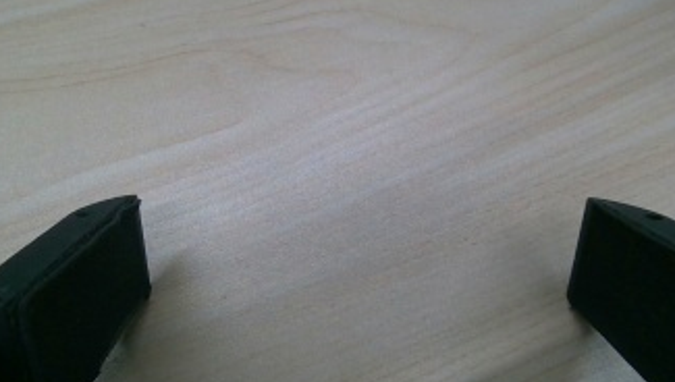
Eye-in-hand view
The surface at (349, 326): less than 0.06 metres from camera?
No
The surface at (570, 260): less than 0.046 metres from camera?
No
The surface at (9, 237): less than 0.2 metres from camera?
Yes
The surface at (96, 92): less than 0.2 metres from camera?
Yes
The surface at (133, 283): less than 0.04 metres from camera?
No
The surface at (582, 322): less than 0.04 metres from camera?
No
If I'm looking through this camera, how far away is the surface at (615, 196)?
~0.114 metres
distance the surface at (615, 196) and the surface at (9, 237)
~0.147 metres
